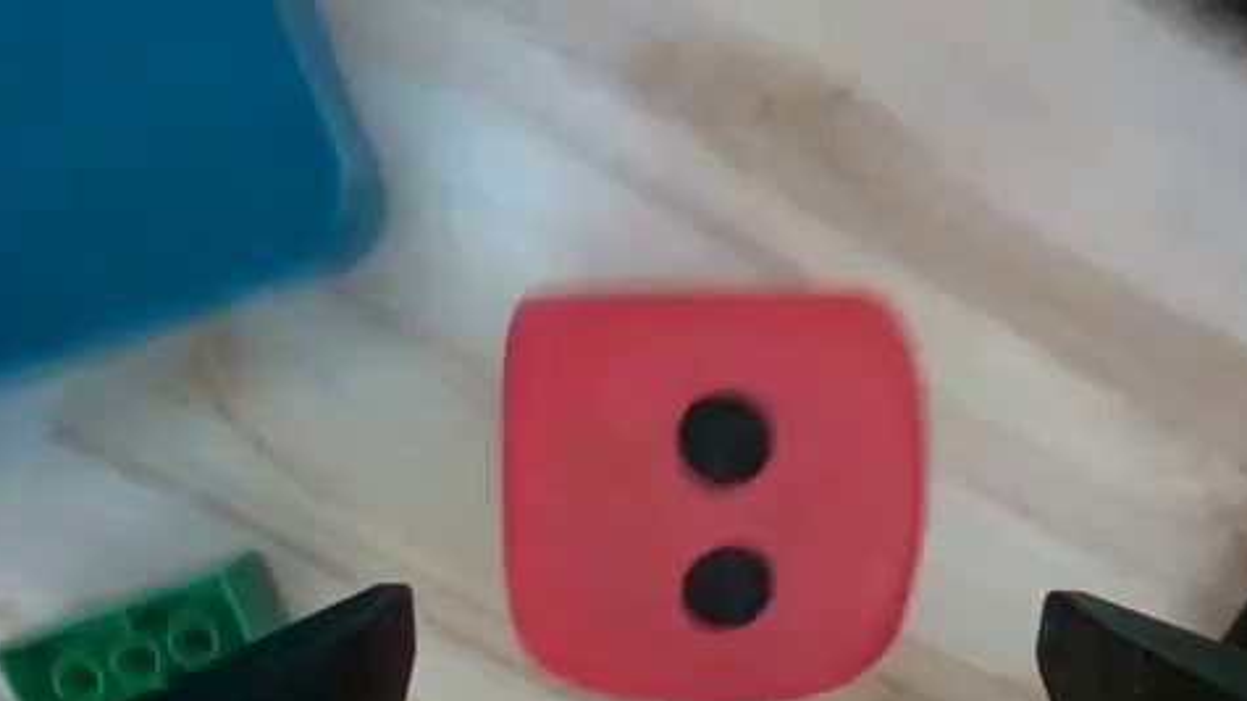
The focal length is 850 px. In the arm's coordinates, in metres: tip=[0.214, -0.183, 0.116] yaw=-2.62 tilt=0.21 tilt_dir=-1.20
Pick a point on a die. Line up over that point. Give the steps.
Die: at (715, 494)
Going straight down, the gripper lands at: (701, 540)
Gap right in the image ≈ 0.003 m
Gap up in the image ≈ 0.009 m
Image right, in the arm's axes = (cos(yaw), sin(yaw)) = (cos(-2.62), sin(-2.62)) = (-0.867, -0.498)
Image up, in the arm's axes = (-sin(yaw), cos(yaw)) = (0.498, -0.867)
Move = gap right · image right + gap up · image up = 0.003 · (-0.867, -0.498) + 0.009 · (0.498, -0.867) = (0.002, -0.009) m
New position = tip + move = (0.214, -0.183) + (0.002, -0.009) = (0.216, -0.192) m
Distance to move = √(0.002² + (-0.009)²) = 0.009 m
Lined up already (within 0.02 m)? 0.009 < 0.02, so yes
